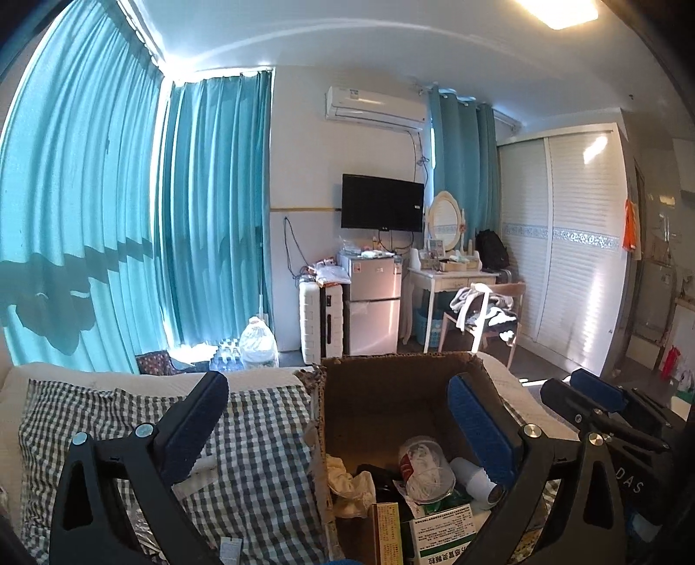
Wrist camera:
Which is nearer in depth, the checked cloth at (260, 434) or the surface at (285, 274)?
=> Looks like the checked cloth at (260, 434).
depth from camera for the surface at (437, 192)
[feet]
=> Its depth is about 7.1 feet.
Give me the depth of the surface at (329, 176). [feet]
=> Approximately 6.5 feet.
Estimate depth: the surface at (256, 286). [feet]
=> 7.0 feet from the camera.
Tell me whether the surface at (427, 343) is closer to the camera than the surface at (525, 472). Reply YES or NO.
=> NO
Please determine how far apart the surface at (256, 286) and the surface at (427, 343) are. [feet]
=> Best guess: 4.8 feet.
